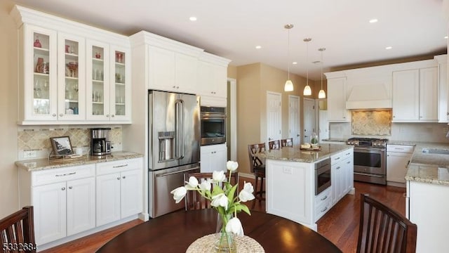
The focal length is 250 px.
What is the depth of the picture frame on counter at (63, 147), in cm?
310.9
